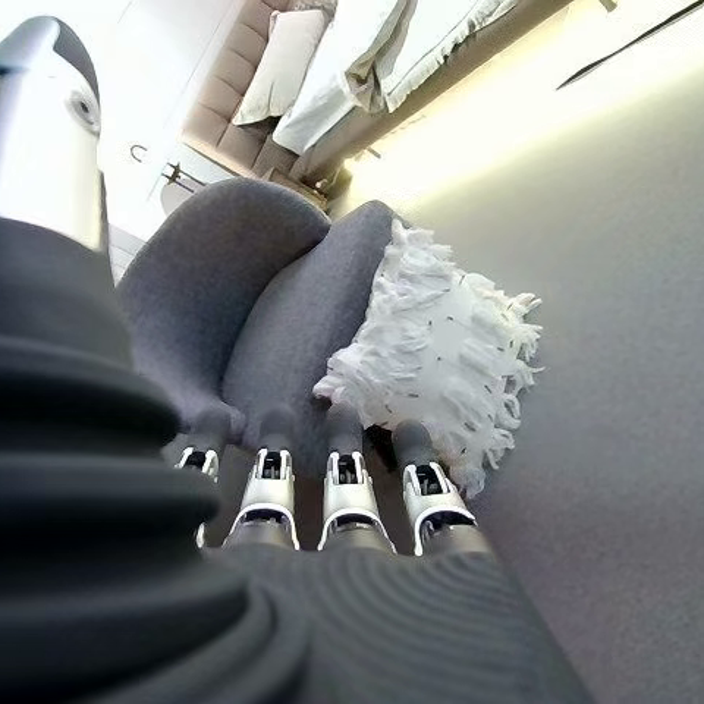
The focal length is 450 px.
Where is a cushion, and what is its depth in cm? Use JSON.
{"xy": [439, 355], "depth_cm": 78.2}
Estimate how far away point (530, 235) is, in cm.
104.8
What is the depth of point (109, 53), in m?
2.272
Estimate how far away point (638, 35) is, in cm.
102.0
